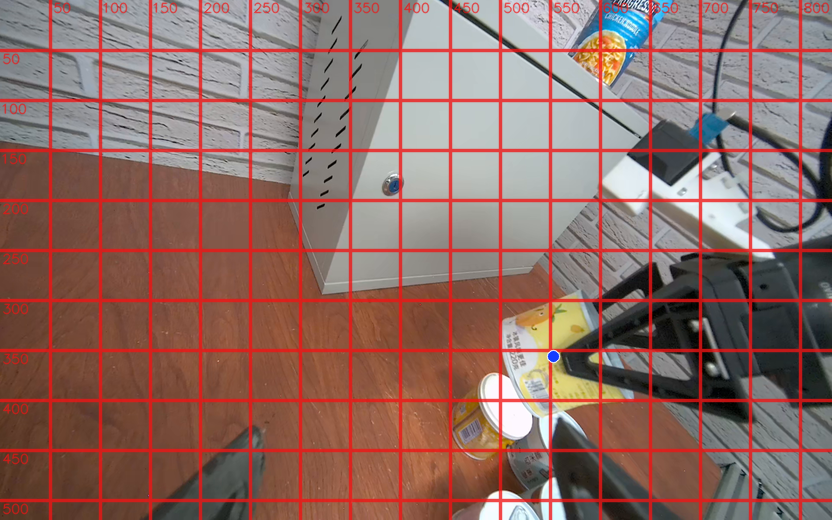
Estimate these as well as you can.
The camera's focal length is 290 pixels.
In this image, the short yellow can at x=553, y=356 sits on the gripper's right.
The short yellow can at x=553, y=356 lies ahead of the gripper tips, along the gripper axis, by 88 mm.
